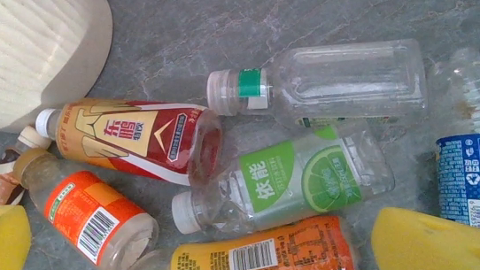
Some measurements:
Query: Would nudging the red-and-gold bottle seen at (x=135, y=140) leftward in the camera's view give it more room from the green-labelled bottle seen at (x=294, y=184)? Return JSON.
Result: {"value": "yes"}
Query: Does a band rising from the image's bottom edge touch the green-labelled bottle seen at (x=294, y=184) before it touches the red-and-gold bottle seen at (x=135, y=140)? Return JSON.
Result: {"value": "yes"}
Query: Is it false or true that the green-labelled bottle seen at (x=294, y=184) lies on the side of the red-and-gold bottle seen at (x=135, y=140) opposite the right? Return JSON.
Result: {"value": "false"}
Query: A curtain is lowered over the photo from its top edge. Which of the red-and-gold bottle seen at (x=135, y=140) or the green-labelled bottle seen at (x=294, y=184) gets covered first? Return JSON.
Result: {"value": "the red-and-gold bottle"}
